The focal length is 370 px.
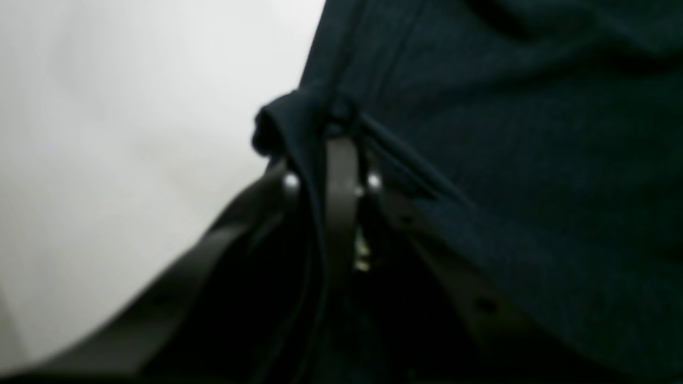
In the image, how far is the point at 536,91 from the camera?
0.514 feet

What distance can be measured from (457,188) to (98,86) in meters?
0.194

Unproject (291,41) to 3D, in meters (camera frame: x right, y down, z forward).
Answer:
(-0.025, -0.076, 0.183)

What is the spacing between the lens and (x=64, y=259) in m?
0.184

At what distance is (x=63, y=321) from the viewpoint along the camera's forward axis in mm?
180

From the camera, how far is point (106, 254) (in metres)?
0.181

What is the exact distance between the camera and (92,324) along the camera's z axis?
17.8cm

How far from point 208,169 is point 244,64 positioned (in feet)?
0.186

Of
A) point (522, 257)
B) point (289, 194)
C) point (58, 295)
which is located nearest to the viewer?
point (289, 194)

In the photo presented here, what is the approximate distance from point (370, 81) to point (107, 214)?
14.7 centimetres

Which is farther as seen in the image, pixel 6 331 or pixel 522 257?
pixel 6 331

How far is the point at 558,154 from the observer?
0.497 ft

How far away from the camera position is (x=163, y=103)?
0.617 ft

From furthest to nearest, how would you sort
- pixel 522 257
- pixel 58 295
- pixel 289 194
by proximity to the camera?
1. pixel 58 295
2. pixel 522 257
3. pixel 289 194

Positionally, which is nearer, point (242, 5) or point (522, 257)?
point (522, 257)

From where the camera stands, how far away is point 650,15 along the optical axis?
6.17 inches

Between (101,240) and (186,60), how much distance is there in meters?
0.103

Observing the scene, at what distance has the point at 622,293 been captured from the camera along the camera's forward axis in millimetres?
142

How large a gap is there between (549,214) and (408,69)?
0.082 metres

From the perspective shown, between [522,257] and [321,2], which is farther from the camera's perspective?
[321,2]

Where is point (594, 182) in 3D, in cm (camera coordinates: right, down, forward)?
(9.9, -0.4, 14.9)

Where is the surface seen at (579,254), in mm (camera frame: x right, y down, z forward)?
(90, 24, 146)

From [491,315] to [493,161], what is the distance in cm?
10.3
